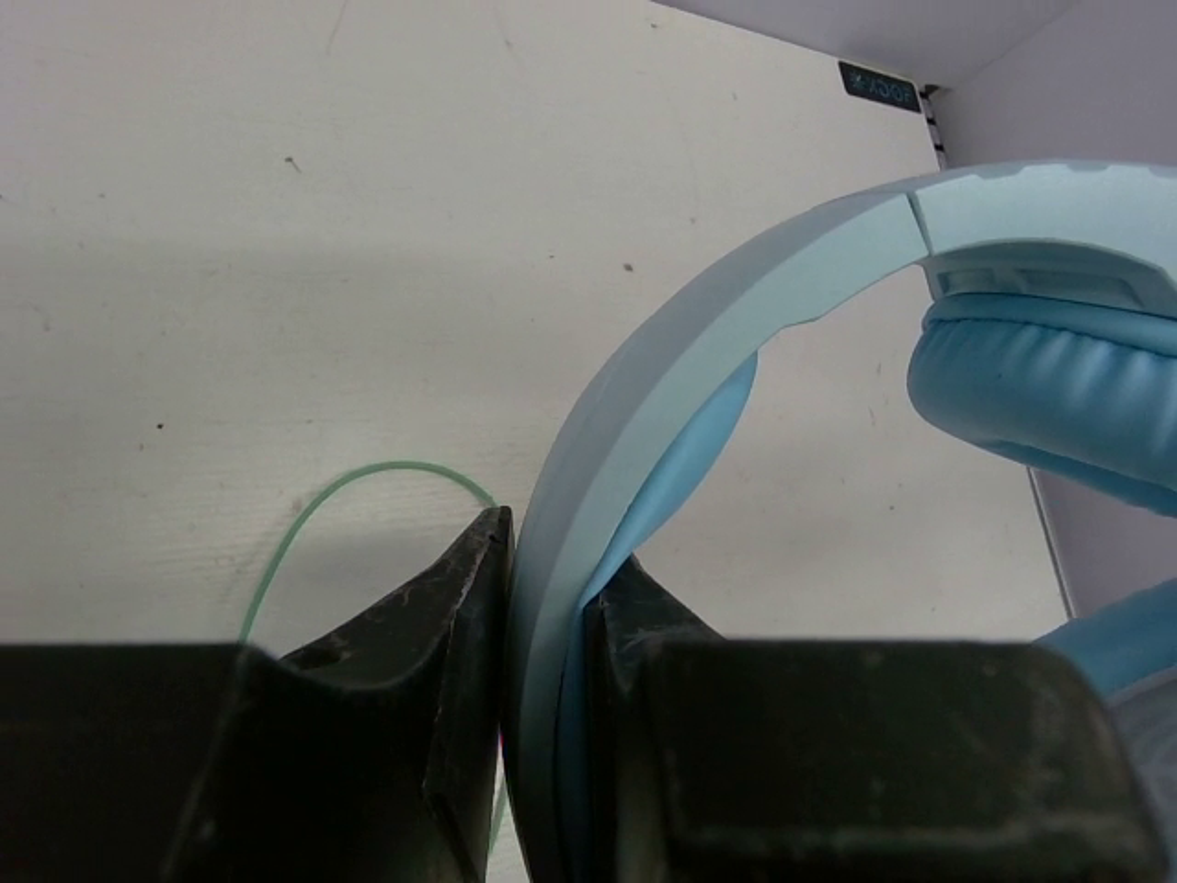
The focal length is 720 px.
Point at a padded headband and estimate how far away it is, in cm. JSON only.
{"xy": [1076, 230], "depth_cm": 9.9}
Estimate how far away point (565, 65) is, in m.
0.475
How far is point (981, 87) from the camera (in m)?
0.704
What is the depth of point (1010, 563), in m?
0.593
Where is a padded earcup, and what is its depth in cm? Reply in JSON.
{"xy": [1060, 387], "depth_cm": 11.5}
